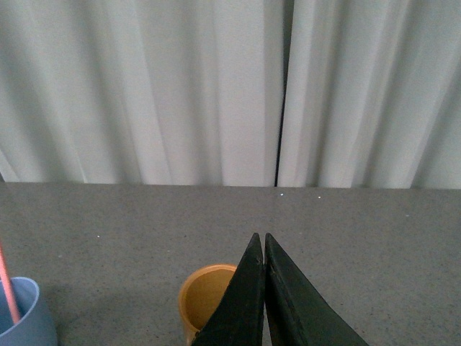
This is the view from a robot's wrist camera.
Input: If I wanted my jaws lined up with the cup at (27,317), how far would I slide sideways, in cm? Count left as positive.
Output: 20.7
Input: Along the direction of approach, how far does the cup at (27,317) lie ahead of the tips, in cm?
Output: 9.5
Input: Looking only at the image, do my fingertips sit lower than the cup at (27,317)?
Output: no
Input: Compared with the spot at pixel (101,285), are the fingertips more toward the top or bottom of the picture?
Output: top
